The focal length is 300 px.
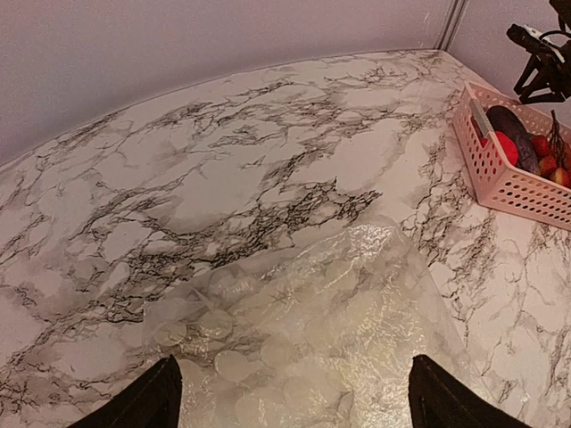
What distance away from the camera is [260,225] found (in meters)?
0.307

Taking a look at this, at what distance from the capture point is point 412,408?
8.6 cm

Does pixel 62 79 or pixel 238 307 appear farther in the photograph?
pixel 62 79

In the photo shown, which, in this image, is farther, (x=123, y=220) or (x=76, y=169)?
(x=76, y=169)

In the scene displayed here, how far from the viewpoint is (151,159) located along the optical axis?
0.347 metres

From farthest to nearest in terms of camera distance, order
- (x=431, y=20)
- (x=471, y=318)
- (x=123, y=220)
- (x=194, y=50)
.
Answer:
(x=431, y=20) → (x=194, y=50) → (x=123, y=220) → (x=471, y=318)

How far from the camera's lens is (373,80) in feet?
1.653

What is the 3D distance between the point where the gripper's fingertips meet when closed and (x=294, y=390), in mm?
153

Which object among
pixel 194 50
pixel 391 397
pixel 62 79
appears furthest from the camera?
pixel 194 50

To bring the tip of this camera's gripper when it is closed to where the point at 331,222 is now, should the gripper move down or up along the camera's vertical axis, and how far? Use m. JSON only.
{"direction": "up", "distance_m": 0.051}

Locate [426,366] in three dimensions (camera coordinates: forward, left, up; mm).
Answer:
(81, -43, -46)

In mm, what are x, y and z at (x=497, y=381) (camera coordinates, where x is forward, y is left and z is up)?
(226, -209, -163)

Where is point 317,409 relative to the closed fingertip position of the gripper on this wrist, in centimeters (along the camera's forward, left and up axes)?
(11.9, -2.0, -10.1)

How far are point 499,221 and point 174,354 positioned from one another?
1.357ft

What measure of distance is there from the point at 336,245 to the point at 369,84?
0.345 metres

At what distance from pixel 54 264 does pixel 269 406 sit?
263mm

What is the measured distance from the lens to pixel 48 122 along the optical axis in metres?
0.357

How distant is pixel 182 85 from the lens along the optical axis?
17.97 inches

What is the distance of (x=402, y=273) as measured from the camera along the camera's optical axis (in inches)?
11.39

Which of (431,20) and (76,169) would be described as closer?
(76,169)

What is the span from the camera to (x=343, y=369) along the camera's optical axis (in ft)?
0.763

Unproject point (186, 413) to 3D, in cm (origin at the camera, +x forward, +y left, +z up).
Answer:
(19.9, 8.4, -15.6)

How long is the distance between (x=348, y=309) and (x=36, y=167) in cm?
45.9

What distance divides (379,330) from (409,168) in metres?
0.223

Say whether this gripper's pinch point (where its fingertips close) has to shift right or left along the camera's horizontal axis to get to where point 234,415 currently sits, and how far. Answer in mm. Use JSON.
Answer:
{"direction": "left", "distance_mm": 47}

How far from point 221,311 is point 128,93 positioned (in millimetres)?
386

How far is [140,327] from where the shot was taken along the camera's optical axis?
0.771 feet
